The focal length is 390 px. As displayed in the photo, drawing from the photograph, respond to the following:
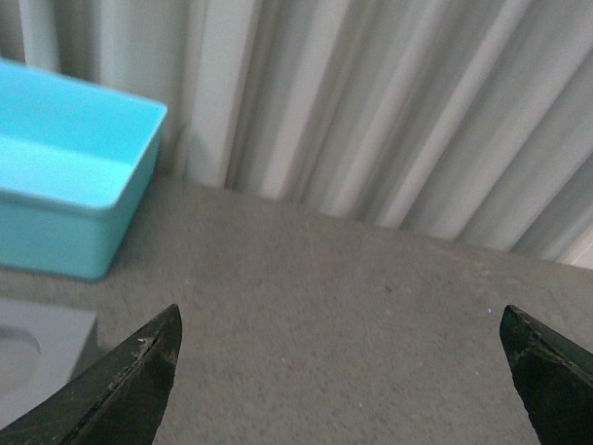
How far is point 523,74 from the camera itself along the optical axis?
54.1 cm

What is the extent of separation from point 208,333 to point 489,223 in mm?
570

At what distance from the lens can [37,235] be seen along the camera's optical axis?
0.334 metres

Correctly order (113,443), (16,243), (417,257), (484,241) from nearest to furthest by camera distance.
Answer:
1. (113,443)
2. (16,243)
3. (417,257)
4. (484,241)

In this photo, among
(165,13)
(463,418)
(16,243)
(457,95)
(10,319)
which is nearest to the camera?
(10,319)

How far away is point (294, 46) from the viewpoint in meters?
0.502

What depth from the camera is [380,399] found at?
0.374 meters

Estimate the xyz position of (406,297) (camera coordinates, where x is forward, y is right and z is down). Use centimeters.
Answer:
(51.3, 14.7, 10.0)

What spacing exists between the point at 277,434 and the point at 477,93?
0.515m

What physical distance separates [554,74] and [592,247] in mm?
398

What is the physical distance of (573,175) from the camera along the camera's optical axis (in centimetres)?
67.6

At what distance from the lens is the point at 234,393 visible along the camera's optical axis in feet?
1.092

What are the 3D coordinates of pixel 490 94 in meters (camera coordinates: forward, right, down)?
(0.562, 0.284, -0.187)

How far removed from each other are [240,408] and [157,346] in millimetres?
275

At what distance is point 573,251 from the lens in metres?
0.748

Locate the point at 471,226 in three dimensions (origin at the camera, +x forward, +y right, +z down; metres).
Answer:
(0.710, 0.324, 0.007)

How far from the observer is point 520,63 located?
53.4cm

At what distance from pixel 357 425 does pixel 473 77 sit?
0.455 m

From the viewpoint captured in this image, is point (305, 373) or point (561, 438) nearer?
point (561, 438)

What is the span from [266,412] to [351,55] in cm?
45.0

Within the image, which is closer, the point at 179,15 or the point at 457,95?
the point at 179,15

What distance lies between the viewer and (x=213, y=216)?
522 millimetres

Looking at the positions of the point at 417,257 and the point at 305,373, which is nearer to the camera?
the point at 305,373
